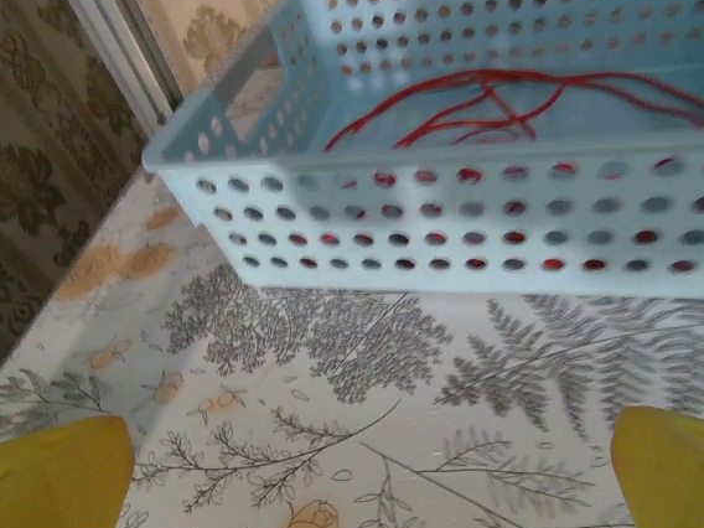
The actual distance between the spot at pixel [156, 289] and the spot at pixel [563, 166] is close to 212 mm.
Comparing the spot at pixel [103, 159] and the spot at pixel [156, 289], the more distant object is the spot at pixel [103, 159].
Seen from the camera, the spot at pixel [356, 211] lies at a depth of 198 mm.
